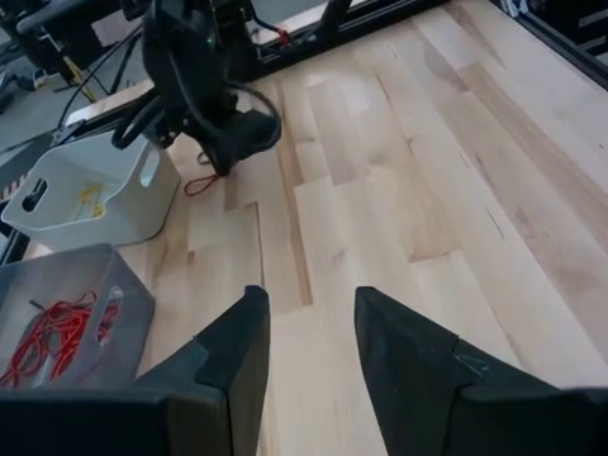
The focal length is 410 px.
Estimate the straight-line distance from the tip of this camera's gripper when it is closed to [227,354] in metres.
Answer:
0.044

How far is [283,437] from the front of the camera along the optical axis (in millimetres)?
296

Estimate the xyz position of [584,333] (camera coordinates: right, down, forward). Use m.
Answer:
(0.185, 0.070, 0.283)

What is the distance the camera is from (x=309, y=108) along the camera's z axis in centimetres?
55.7

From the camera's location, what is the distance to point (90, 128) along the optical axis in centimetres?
73.4

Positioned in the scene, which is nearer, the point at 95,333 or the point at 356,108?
the point at 95,333

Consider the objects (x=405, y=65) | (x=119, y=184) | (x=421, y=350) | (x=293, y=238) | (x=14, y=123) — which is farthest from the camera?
(x=14, y=123)

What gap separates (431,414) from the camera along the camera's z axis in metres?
0.066

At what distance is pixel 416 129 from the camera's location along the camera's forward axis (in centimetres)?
46.4

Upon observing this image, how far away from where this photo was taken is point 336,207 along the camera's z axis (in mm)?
426

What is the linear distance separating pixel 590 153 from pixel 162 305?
16.61 inches

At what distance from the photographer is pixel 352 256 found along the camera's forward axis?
38.0 centimetres

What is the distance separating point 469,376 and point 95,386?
13.28 inches

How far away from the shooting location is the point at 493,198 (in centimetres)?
37.4

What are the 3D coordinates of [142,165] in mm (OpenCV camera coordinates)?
(-188, -73, 464)

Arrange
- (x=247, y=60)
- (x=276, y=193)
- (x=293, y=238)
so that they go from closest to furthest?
(x=293, y=238) → (x=276, y=193) → (x=247, y=60)

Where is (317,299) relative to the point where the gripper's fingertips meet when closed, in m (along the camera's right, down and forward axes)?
(0.008, 0.043, 0.253)

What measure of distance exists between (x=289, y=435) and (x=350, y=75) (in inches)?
18.36

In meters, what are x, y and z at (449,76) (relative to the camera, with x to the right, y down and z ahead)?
(0.173, -0.182, 0.507)

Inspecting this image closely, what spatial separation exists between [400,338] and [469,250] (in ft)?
0.971

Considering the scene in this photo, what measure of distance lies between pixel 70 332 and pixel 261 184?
0.872 feet

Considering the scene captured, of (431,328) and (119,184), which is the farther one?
(119,184)

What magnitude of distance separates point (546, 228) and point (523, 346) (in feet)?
0.343

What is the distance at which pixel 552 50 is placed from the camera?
0.476 metres

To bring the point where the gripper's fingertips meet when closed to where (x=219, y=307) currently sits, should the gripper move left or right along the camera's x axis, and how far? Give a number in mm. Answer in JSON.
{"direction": "left", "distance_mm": 84}

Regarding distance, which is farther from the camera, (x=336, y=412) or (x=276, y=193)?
(x=276, y=193)

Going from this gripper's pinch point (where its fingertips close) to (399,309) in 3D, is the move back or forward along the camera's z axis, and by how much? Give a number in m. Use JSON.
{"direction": "back", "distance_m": 0.018}
